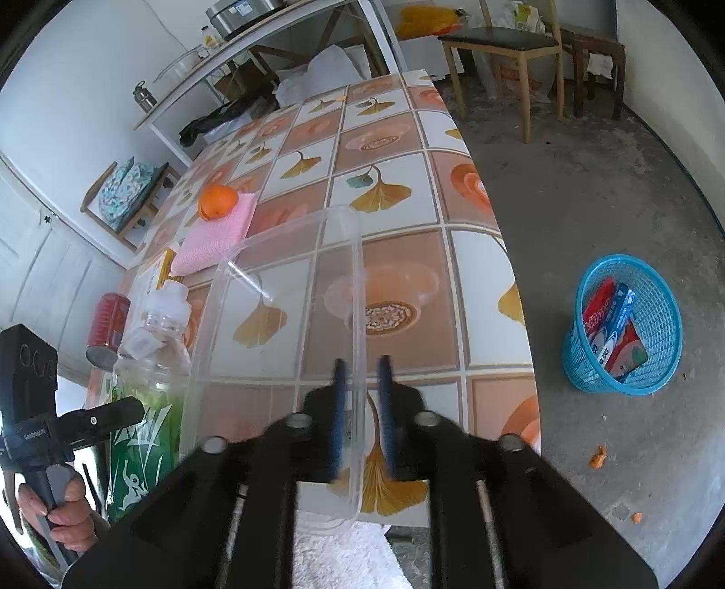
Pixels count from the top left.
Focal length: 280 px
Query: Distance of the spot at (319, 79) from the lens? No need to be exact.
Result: approximately 108cm
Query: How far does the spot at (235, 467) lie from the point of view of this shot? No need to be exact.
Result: approximately 6cm
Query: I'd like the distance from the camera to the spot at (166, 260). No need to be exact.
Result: approximately 27cm
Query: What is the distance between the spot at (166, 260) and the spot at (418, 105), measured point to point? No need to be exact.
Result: approximately 36cm
